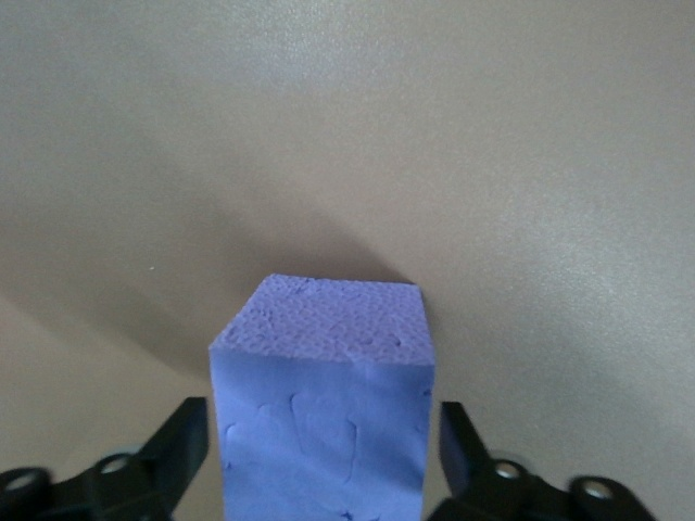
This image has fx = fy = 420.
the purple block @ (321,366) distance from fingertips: 0.067 m.
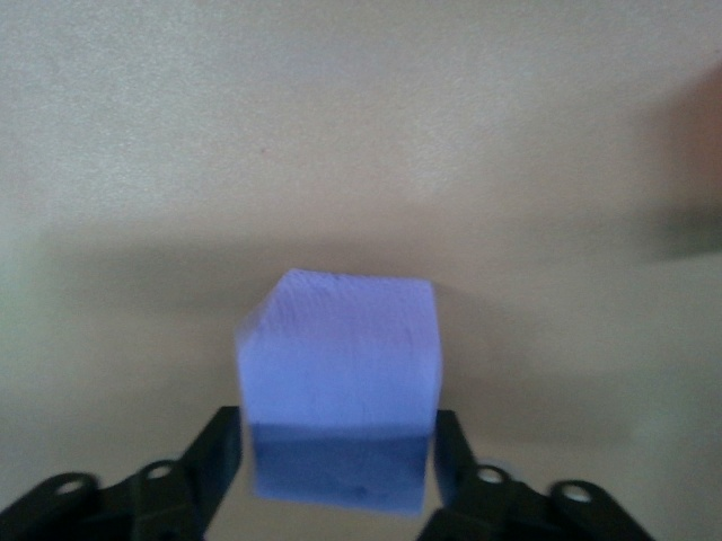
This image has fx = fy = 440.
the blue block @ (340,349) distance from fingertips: 0.050 m.
